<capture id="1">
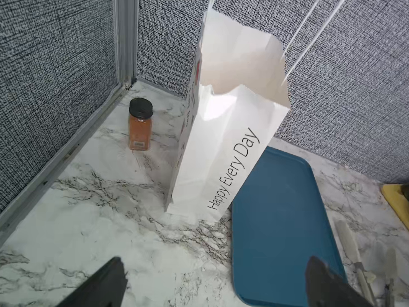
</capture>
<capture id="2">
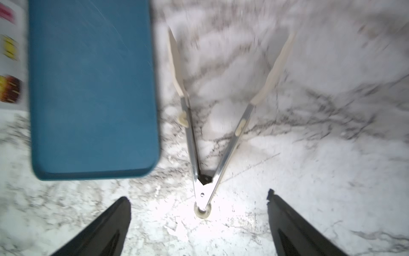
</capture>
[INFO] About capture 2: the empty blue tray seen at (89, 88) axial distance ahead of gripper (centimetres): 18.8
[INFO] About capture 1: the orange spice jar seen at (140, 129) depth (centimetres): 37.0
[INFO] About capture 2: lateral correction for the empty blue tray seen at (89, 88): left
